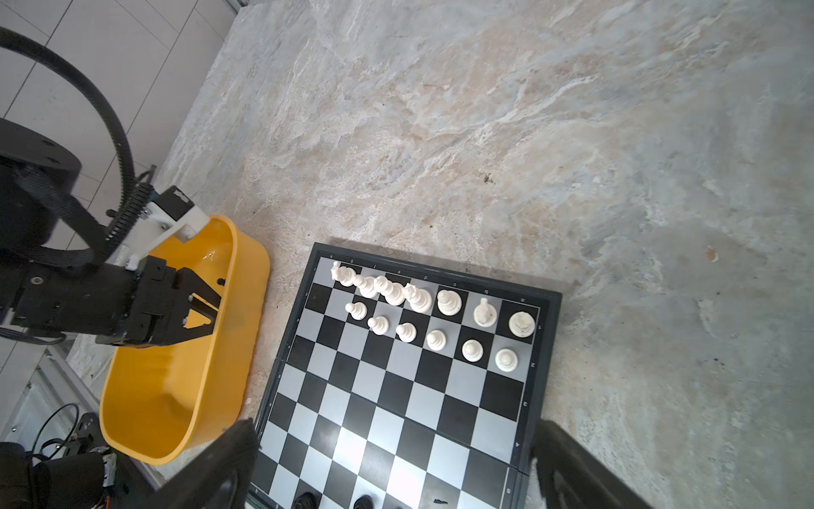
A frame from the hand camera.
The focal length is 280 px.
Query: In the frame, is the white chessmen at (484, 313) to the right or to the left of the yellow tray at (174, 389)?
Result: right
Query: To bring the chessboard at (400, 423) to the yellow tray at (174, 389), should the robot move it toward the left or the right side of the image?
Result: left
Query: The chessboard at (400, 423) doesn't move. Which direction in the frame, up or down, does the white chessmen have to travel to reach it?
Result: down
